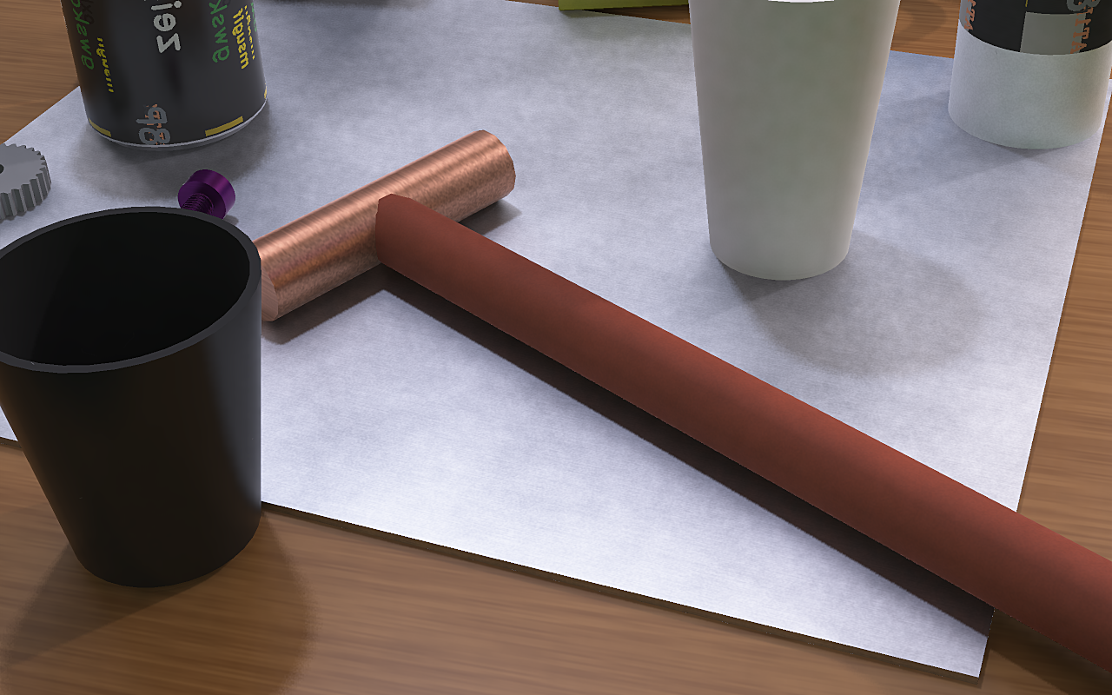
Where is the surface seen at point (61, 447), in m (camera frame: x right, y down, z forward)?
(-0.125, 0.025, 0.408)

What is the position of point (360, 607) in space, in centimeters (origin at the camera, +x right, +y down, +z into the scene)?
(-5.3, 7.1, 44.0)

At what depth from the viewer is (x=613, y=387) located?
0.495m

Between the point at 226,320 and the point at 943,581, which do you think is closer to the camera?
the point at 226,320

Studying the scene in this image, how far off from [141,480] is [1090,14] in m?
0.386

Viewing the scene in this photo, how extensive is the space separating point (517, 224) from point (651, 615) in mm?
201

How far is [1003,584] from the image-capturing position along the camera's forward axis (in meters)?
0.412

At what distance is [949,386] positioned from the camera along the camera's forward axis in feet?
1.663

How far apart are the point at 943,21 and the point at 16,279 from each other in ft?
1.484

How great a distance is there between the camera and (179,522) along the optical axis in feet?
1.412

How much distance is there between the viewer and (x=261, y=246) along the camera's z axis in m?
0.537

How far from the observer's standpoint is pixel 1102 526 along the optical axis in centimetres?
45.7

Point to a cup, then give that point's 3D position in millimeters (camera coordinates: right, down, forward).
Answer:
(150, 421), at (-101, 19, 403)

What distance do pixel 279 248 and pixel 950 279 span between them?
0.751 feet

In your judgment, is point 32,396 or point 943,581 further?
point 943,581

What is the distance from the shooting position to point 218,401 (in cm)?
41.4

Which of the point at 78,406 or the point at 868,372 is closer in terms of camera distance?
the point at 78,406

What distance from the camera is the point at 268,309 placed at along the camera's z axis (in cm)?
54.2
